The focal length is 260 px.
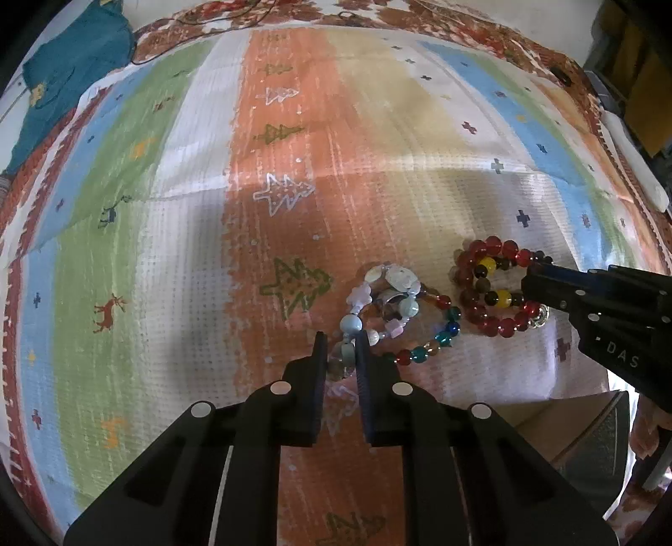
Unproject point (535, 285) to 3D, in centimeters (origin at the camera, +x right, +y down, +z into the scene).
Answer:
(12.1, 0.5, 12.8)

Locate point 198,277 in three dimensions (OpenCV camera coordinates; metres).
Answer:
(-0.085, 0.000, 0.137)

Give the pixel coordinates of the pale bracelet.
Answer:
(380, 294)

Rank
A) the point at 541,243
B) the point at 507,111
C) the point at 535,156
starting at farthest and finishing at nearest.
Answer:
1. the point at 507,111
2. the point at 535,156
3. the point at 541,243

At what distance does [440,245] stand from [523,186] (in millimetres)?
129

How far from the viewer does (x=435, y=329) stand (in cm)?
14.5

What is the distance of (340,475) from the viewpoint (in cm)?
10.5

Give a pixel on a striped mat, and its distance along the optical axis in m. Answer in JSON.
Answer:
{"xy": [177, 235], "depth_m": 0.144}

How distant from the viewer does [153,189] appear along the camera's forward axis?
0.153 m

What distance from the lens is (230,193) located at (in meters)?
0.161

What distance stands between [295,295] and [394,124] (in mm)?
174

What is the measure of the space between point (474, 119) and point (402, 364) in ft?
0.882

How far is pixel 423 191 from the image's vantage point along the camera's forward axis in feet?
0.580

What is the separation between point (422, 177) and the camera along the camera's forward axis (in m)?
0.181

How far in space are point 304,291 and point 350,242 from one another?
0.139 feet

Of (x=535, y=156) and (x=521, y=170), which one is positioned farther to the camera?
(x=535, y=156)

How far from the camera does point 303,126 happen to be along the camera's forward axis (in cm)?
19.0

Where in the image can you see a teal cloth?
[72,80]

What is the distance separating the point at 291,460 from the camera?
10.6cm

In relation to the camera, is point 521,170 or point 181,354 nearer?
point 181,354
